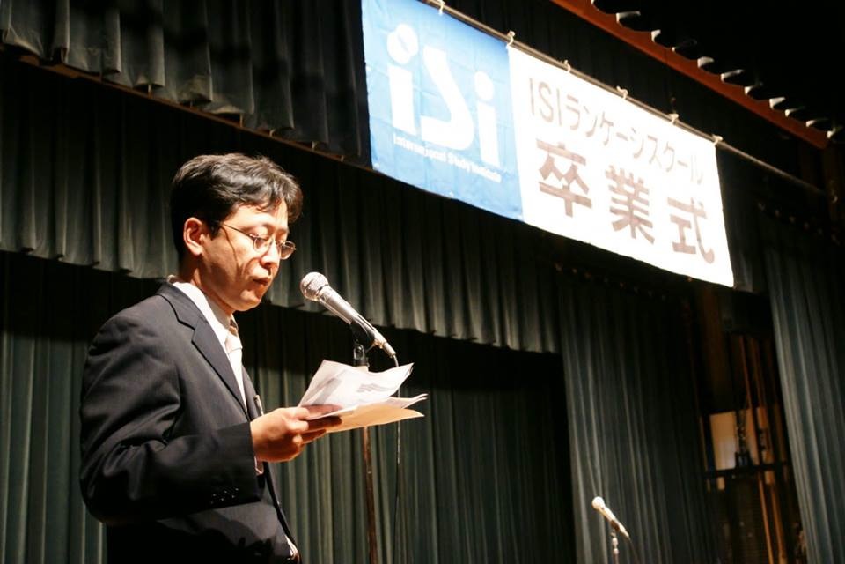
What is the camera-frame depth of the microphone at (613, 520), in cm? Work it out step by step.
Edge pixels: (592, 499), (630, 537)
Actual size parallel to the image plane ≈ 22.2 cm
Size in the image = √((630 − 592)² + (537 − 499)²) = 54 px
Focal length ≈ 1000 px
Distance = focal length × actual size / size in the image = 1000 × 22.2 / 54 = 411.1 cm
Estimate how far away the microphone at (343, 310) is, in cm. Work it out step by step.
Edge pixels: (307, 273), (394, 360)
Actual size parallel to the image plane ≈ 27.0 cm
Size in the image = √((394 − 307)² + (360 − 273)²) = 123 px
Distance = focal length × actual size / size in the image = 1000 × 27.0 / 123 = 219.5 cm
